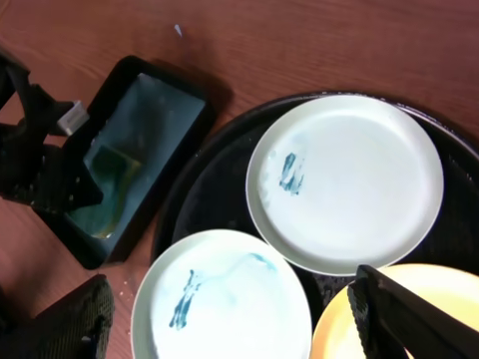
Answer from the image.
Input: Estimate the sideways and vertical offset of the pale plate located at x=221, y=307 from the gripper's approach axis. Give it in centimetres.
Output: 0.4 cm to the left, 20.1 cm down
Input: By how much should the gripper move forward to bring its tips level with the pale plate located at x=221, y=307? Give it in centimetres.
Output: 18.8 cm
